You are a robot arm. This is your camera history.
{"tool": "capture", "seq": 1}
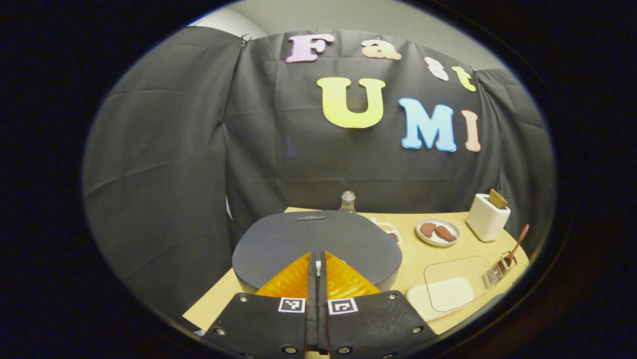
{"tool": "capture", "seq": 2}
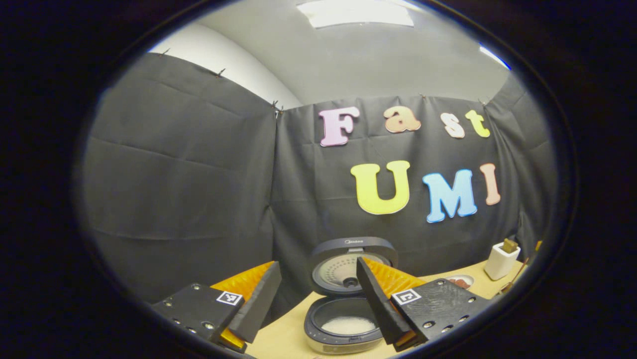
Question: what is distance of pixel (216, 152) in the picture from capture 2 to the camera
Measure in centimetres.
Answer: 69.1 centimetres

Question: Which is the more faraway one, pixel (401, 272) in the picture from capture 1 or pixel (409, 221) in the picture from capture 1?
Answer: Pixel (409, 221) in the picture from capture 1

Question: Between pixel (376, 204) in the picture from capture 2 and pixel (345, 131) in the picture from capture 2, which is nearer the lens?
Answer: Pixel (376, 204) in the picture from capture 2

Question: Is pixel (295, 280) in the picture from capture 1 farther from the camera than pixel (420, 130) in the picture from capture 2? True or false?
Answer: False

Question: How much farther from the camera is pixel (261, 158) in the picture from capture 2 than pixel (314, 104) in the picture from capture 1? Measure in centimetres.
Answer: 33.5 centimetres

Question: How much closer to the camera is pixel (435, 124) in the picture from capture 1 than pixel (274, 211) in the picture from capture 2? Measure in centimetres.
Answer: 35.5 centimetres

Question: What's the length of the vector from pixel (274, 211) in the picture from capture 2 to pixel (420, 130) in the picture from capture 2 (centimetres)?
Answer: 113.8 centimetres

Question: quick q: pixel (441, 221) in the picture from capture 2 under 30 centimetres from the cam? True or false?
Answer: False

